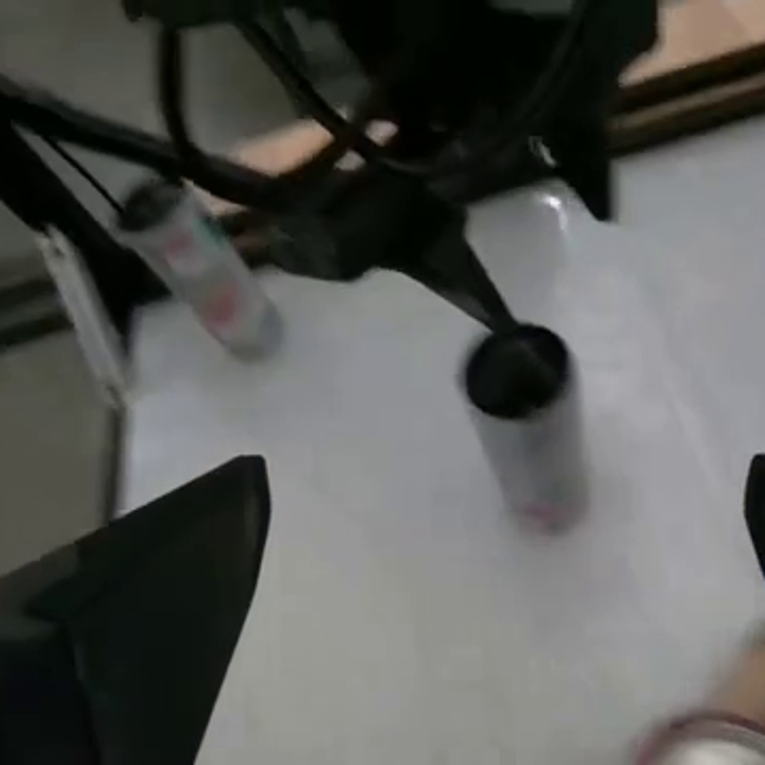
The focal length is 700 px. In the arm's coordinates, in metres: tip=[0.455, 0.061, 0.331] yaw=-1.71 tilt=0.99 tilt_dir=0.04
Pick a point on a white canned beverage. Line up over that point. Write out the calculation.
White canned beverage: at (166, 230)
Where the gripper would land: (624, 753)
Offset right in the picture ≈ -0.246 m
Offset up in the picture ≈ 0.295 m
Picture right, in the arm's axes = (cos(yaw), sin(yaw)) = (cos(-1.71), sin(-1.71)) = (-0.139, -0.990)
Picture up, in the arm's axes = (-sin(yaw), cos(yaw)) = (0.990, -0.139)
Move = offset right × picture right + offset up × picture up = -0.246 × (-0.139, -0.990) + 0.295 × (0.990, -0.139) = (0.326, 0.203) m
Target = tip + move = (0.455, 0.061) + (0.326, 0.203) = (0.781, 0.264) m
Length of the move = √(0.326² + 0.203²) = 0.384 m
Lined up to begin with (within 0.02 m)? 0.384 ≥ 0.02, so no
